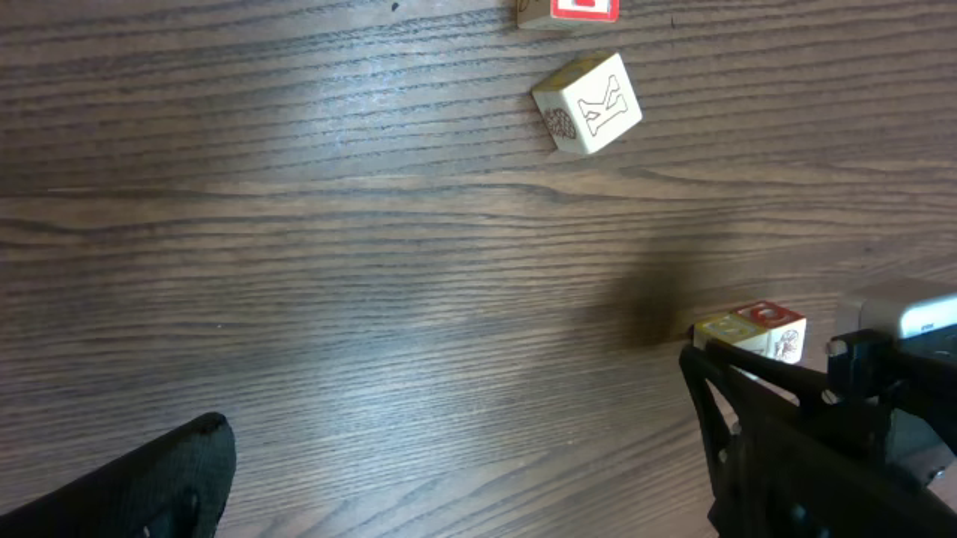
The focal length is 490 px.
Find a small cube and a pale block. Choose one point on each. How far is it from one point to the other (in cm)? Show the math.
Small cube: at (586, 99), depth ≈ 19.4 cm
Pale block: at (782, 322), depth ≈ 28.8 cm
Gap across the image ≈ 17.0 cm
Depth gap = 28.8 - 19.4 = 9.4 cm
Straight-line distance = √(gap across the image² + depth gap²) = √(17.0² + 9.4²) = 19.4 cm
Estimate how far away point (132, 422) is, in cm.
19.9
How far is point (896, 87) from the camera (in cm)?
29.7
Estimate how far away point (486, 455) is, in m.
0.271
